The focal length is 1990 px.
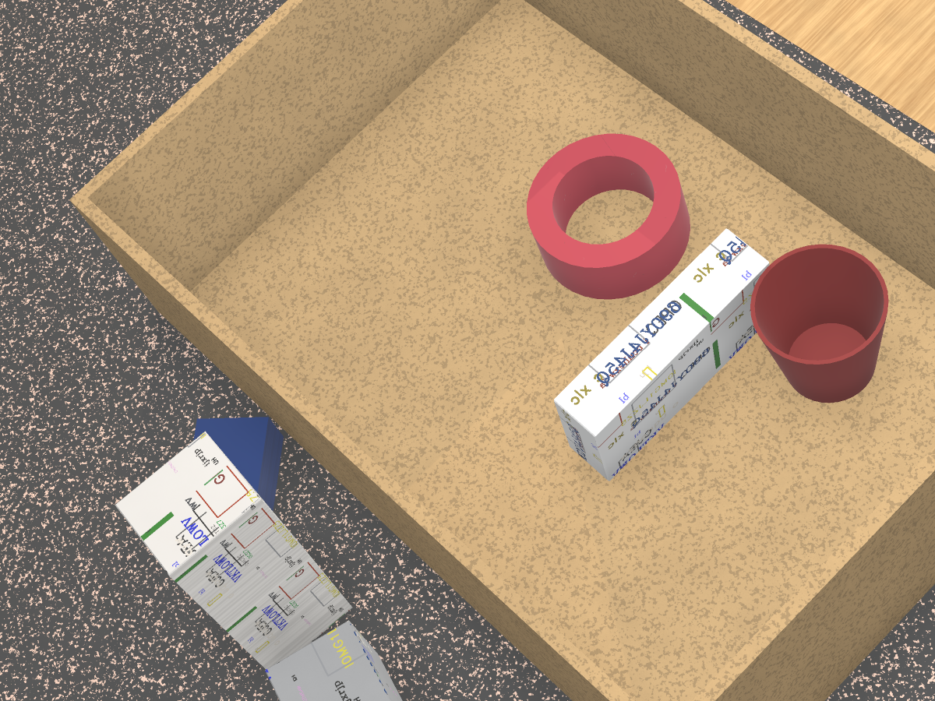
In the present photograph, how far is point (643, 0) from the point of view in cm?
143.5

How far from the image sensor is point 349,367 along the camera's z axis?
151.0 cm

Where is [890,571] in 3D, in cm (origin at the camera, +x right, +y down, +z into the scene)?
(26.3, 13.7, 123.9)

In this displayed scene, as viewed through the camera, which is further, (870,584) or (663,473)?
(663,473)

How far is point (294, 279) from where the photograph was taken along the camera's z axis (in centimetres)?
156.0

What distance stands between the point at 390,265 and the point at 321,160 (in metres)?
0.116

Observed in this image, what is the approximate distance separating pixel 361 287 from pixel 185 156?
17.1 cm

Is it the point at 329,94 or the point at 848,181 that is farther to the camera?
the point at 329,94

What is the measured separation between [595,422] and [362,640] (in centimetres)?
21.6

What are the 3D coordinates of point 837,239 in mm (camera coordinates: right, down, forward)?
(270, -81, 1459)

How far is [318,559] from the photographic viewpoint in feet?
4.743

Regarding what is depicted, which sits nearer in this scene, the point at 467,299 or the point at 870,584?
the point at 870,584

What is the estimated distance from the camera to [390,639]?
1403mm

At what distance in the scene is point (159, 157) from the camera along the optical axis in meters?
1.460

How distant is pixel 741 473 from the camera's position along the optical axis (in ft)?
4.570

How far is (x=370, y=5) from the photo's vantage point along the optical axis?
1.525 m

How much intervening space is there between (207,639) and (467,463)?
0.226 metres
